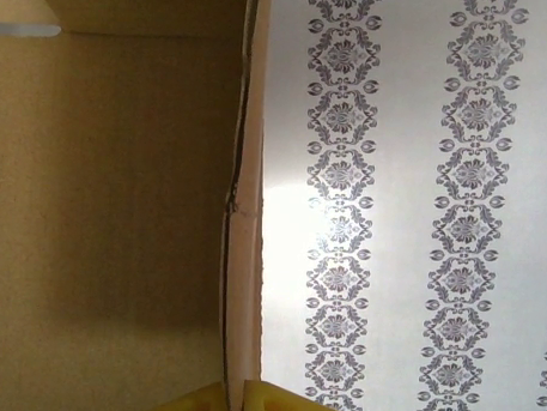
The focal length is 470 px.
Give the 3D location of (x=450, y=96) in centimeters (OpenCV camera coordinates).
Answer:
(17.5, -10.8, 49.0)

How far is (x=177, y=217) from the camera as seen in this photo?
0.423 feet

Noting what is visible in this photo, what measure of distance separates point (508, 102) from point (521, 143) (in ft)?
0.144

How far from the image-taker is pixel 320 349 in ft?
1.844

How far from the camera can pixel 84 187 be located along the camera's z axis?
12.8cm

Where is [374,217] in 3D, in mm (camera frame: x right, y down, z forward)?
(108, 13, 522)

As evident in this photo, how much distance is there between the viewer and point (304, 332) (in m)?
0.557

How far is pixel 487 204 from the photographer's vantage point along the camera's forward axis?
0.514 metres

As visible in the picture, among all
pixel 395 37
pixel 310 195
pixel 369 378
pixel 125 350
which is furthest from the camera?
pixel 369 378

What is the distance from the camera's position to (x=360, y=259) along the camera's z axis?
0.534 m

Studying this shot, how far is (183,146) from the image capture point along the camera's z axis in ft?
0.421

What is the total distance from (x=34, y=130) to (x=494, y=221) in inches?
19.44

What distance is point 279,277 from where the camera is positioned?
54.2 cm

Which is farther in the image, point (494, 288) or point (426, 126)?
point (494, 288)

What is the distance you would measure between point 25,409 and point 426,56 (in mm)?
466

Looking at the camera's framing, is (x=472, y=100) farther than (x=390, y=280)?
No

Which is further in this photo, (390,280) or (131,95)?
(390,280)

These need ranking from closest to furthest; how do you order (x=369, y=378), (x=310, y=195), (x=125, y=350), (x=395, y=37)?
(x=125, y=350), (x=395, y=37), (x=310, y=195), (x=369, y=378)

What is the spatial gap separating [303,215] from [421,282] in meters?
0.153

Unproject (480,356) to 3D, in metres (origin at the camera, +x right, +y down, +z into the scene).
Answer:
(0.238, 0.175, 0.555)

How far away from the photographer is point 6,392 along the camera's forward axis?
12.2 cm

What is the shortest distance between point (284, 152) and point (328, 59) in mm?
103

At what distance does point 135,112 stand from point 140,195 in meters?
0.023
